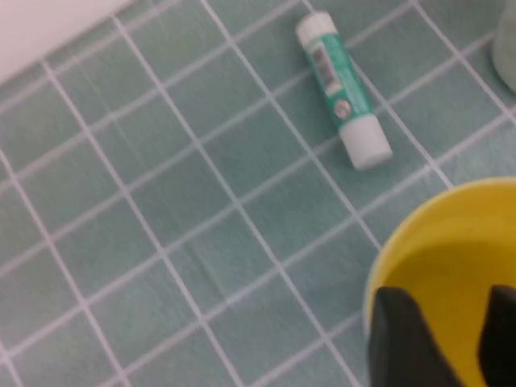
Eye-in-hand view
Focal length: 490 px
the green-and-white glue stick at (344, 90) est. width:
0.020 m
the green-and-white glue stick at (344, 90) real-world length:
0.095 m
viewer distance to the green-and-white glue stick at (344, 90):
0.270 m
